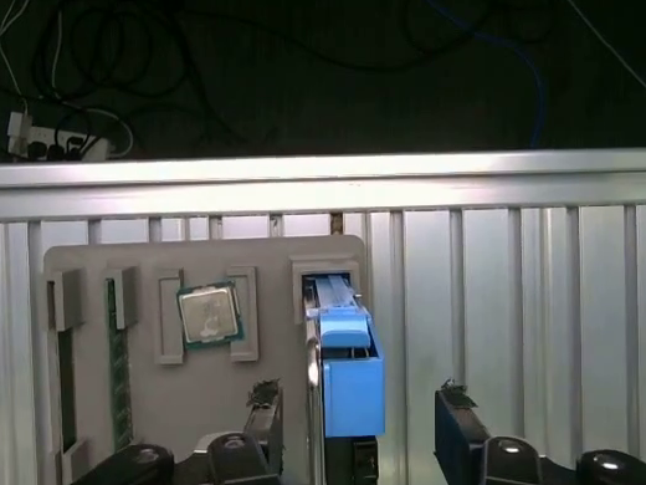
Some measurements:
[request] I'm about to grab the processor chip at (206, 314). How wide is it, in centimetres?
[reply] 3.7 centimetres
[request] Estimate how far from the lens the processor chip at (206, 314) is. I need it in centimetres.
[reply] 30.1 centimetres
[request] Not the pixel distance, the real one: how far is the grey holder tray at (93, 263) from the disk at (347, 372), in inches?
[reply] 8.3 inches
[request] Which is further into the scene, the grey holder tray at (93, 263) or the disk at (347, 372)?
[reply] the grey holder tray
